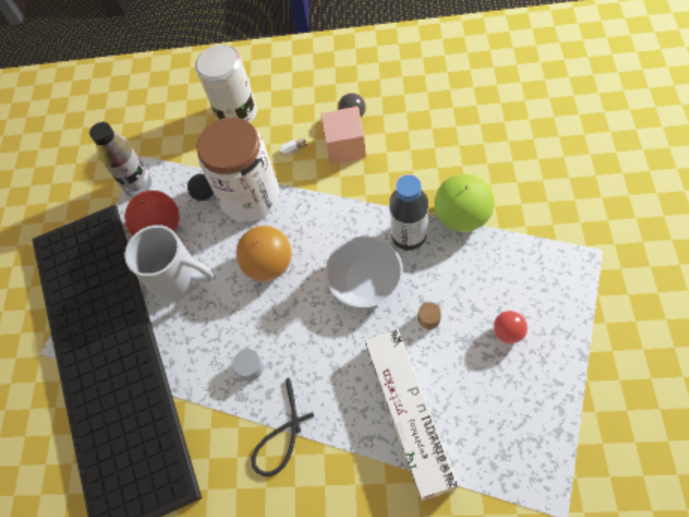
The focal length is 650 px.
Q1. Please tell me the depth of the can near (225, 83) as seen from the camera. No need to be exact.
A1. About 0.89 m

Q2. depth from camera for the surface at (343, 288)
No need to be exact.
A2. About 0.85 m

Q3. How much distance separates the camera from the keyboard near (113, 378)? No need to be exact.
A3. About 0.81 m

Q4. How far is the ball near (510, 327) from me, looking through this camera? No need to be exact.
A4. About 0.78 m

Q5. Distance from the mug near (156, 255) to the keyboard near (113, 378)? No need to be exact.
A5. About 0.17 m

